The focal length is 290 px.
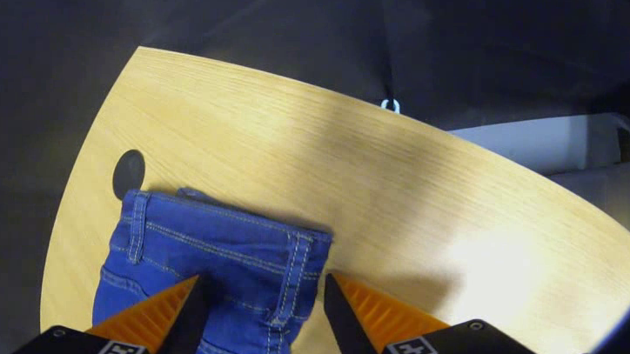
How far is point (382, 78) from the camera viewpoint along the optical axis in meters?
0.539

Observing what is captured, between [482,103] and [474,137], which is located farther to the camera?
[474,137]

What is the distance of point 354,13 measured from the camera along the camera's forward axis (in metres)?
0.367

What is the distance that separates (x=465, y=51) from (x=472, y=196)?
48.8cm

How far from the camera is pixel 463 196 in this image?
0.153 metres

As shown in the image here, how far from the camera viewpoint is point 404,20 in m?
0.386

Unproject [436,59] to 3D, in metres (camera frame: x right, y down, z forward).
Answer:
(0.263, -0.263, 0.492)

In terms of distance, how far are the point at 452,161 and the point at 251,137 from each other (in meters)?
0.140

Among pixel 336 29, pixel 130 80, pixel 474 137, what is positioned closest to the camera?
pixel 130 80

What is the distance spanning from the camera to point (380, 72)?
1.706 feet

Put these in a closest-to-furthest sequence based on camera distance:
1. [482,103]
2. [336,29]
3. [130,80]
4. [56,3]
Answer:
1. [56,3]
2. [130,80]
3. [336,29]
4. [482,103]

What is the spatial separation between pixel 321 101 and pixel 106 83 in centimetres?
29.0

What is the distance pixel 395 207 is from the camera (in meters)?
0.163

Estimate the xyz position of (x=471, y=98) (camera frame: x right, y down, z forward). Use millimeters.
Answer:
(431, -223, 640)

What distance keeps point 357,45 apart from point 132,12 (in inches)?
14.45

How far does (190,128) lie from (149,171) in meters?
0.063

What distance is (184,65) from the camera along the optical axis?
0.239 metres

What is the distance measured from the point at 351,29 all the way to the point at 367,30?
0.030 metres

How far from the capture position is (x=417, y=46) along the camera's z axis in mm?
452

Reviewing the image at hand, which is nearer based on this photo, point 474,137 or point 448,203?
point 448,203

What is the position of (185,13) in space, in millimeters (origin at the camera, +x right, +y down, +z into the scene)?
(-168, -260, 295)

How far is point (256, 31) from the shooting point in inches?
14.66
